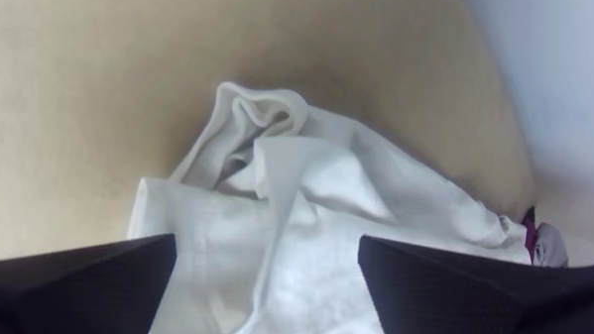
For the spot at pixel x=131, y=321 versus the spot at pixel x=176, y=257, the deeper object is the spot at pixel x=176, y=257.
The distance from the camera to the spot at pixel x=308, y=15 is 0.154 m.
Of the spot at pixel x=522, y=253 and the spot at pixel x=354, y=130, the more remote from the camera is the spot at pixel x=522, y=253.
